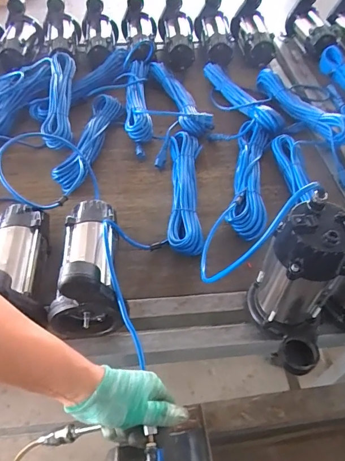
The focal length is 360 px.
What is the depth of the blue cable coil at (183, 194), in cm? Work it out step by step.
Opposite edges: (185, 131), (185, 255)
True span: about 27.2 cm
Span in pixels = 255 - 131 = 124 px
Depth = focal length * true span / span in pixels = 360 * 27.2 / 124 = 79.0 cm
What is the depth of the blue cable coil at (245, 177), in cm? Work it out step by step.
Opposite edges: (260, 126), (242, 239)
True span: about 25.7 cm
Span in pixels = sqrt((260 - 242)^2 + (239 - 126)^2) = 114 px
Depth = focal length * true span / span in pixels = 360 * 25.7 / 114 = 81.2 cm
